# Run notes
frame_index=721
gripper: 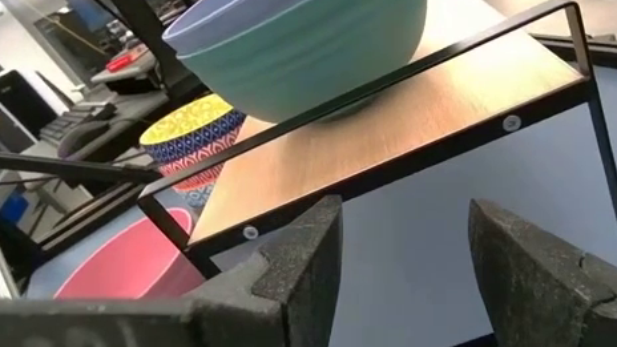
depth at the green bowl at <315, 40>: 0.202 m
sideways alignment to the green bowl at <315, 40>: 0.036 m to the left
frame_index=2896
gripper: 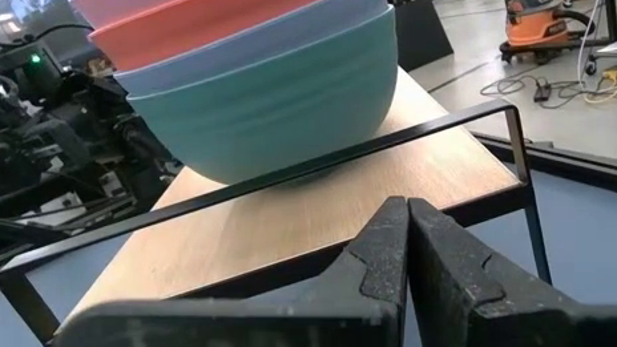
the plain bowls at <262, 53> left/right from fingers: 0.057 m to the left
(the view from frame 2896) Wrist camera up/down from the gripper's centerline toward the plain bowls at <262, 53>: up
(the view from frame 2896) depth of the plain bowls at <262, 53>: 0.184 m
